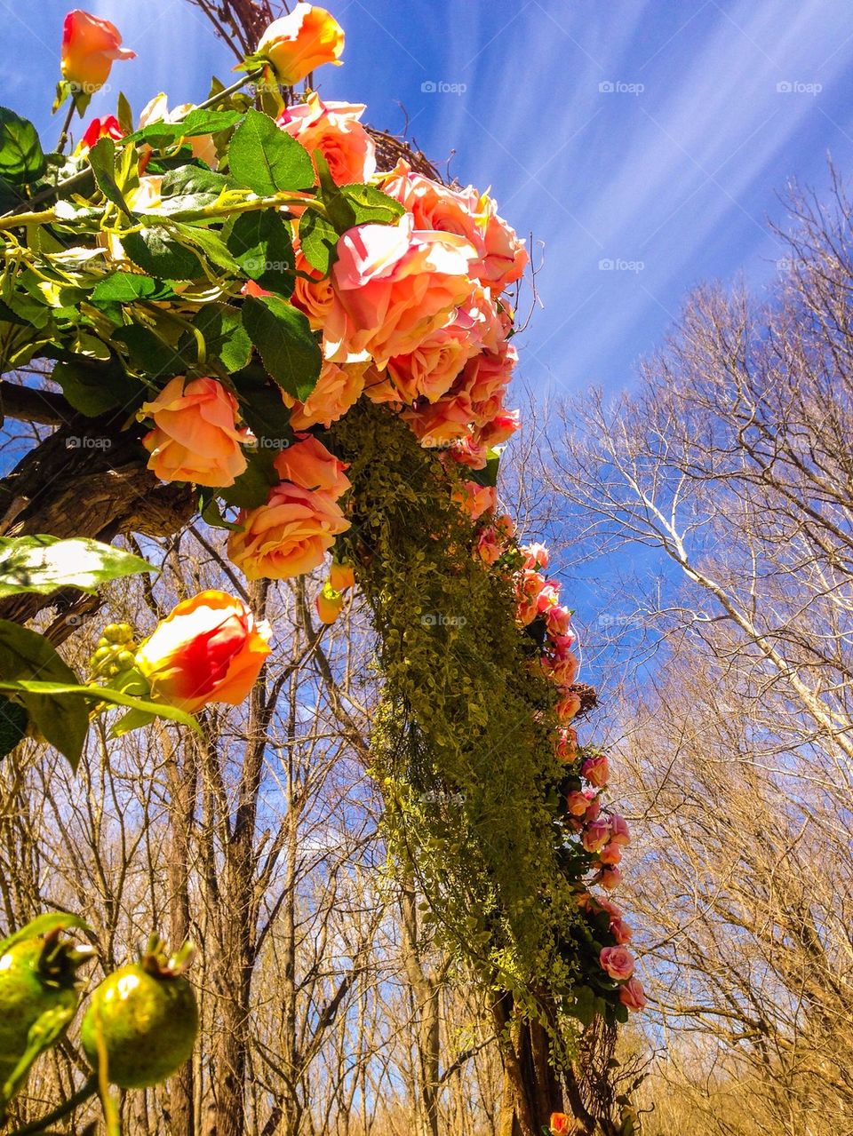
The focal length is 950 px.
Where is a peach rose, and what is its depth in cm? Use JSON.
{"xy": [393, 289], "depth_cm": 54.9}
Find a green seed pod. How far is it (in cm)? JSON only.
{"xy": [142, 1019], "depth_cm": 25.3}
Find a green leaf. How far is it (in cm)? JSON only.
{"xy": [186, 127], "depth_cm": 59.5}
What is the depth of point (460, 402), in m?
0.864
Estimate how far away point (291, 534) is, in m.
0.664
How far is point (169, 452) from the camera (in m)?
0.591
